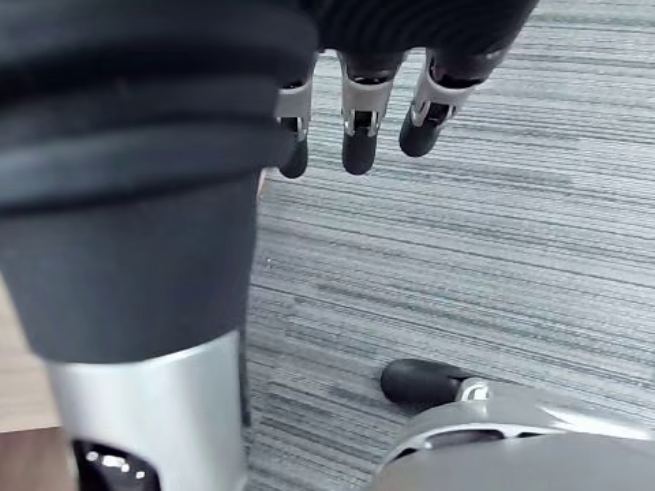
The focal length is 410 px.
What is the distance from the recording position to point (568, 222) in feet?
1.927

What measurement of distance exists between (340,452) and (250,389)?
0.518 feet

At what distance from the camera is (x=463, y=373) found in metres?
0.534

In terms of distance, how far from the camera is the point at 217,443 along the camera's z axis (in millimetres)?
58

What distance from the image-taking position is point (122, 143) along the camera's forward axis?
0.142ft

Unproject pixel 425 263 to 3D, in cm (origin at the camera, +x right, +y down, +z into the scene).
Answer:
(14.1, 2.8, 60.8)

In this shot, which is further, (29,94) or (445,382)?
(445,382)

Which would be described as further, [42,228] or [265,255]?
[265,255]

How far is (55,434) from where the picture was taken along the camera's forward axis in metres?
0.553

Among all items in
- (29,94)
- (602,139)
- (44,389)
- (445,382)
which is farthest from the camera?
(602,139)

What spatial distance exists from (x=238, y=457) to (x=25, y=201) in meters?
0.048

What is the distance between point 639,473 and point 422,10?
151mm

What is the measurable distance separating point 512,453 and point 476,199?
0.515 m

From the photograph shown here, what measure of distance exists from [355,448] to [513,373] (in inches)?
9.11

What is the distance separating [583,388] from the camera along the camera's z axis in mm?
525

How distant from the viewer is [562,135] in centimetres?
62.3

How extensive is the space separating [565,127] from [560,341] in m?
0.307

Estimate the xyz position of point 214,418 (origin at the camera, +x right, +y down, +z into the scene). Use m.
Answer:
(-0.017, 0.026, 0.058)

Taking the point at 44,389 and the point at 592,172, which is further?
the point at 592,172

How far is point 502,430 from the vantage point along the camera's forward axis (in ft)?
0.584

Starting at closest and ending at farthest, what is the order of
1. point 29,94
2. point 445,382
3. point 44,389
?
point 29,94
point 44,389
point 445,382

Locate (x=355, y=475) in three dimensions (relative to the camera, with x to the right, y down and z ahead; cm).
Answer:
(3.7, 31.0, 54.0)

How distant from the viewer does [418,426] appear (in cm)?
21.2
